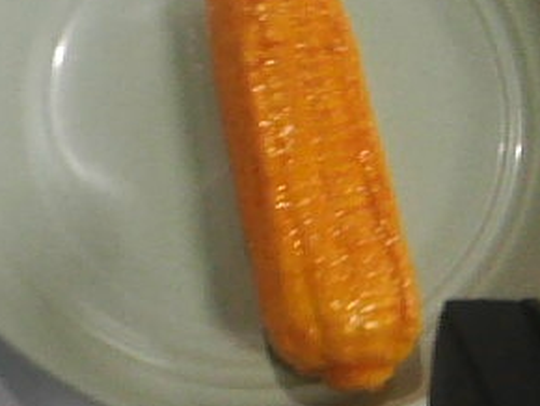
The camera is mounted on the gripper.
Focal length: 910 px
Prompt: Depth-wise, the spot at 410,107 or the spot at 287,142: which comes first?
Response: the spot at 287,142

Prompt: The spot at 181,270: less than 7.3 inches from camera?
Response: no

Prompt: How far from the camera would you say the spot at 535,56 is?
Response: 11.1 inches

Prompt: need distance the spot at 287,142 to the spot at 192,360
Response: 2.6 inches

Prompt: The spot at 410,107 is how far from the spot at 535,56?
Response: 1.6 inches

